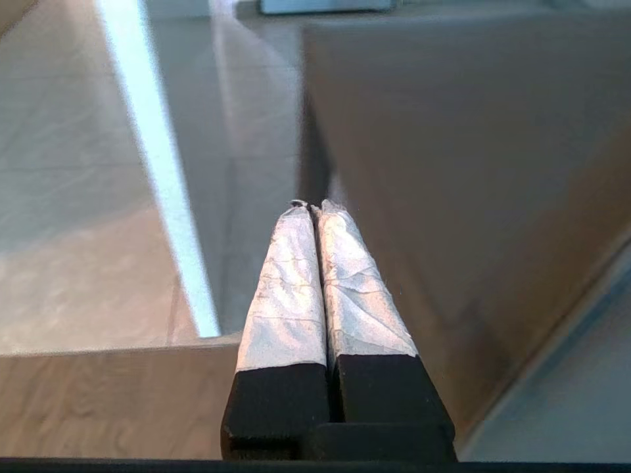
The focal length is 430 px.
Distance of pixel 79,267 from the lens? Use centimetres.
96.3
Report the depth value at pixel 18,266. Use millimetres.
953
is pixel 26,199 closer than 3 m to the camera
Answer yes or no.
Yes
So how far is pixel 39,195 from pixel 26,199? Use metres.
0.035
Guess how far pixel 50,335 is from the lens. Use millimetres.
831
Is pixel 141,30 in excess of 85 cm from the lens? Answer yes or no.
No
